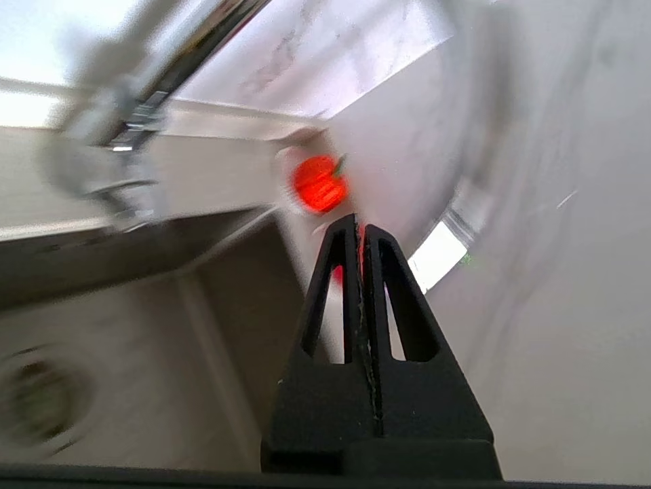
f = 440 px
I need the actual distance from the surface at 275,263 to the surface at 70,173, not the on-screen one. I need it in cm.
29.5 cm.
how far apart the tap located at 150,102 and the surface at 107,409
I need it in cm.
37.8 cm.
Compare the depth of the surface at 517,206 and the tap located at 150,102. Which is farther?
The surface at 517,206.
